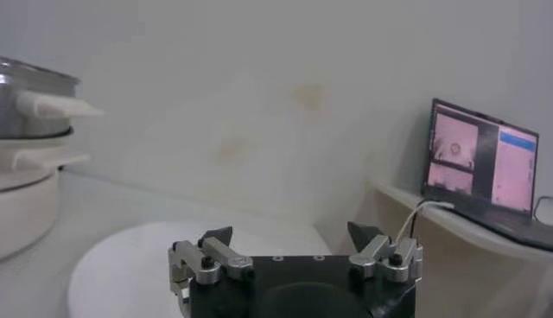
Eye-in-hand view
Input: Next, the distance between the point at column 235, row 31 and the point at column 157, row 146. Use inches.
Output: The distance is about 12.6 inches.
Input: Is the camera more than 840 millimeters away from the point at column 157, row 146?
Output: No
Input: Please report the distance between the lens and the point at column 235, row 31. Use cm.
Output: I'd estimate 64.9 centimeters.
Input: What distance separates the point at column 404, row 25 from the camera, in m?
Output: I'd estimate 0.717 meters.
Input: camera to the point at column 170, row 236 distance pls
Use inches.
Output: Approximately 17.8 inches.
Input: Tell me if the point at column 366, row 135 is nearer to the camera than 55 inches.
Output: Yes
